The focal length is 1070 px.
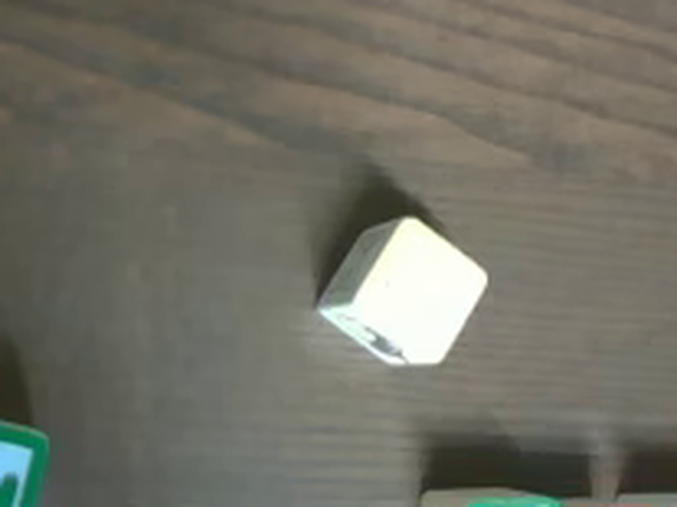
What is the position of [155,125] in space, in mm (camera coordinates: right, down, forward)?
(-52, -36, 299)

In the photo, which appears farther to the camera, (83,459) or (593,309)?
(593,309)

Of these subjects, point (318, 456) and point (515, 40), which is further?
point (515, 40)

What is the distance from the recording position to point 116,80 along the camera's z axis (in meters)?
0.297

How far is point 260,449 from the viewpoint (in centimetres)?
30.0

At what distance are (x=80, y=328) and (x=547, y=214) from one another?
0.497 ft

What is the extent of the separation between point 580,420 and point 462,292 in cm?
7.4

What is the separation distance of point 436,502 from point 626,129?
5.50 inches

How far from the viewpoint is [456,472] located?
321 mm

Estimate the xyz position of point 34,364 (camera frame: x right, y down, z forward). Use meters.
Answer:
(-0.082, 0.030, 0.281)

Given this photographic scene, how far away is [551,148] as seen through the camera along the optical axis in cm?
34.5

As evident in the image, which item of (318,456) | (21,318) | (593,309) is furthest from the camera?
(593,309)

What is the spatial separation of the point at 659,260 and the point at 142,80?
17.8 cm

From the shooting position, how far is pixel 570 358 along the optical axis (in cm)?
33.9

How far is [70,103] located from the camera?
29.2 cm

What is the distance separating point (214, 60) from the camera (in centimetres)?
30.8

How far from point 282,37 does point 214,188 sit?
0.167 feet

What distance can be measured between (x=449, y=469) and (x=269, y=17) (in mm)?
145

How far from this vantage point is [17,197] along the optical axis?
284 millimetres

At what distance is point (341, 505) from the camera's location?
307mm

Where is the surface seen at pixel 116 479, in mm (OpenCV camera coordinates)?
(-61, 61, 285)

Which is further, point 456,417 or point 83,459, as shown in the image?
point 456,417

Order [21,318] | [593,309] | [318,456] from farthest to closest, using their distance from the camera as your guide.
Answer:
[593,309] → [318,456] → [21,318]
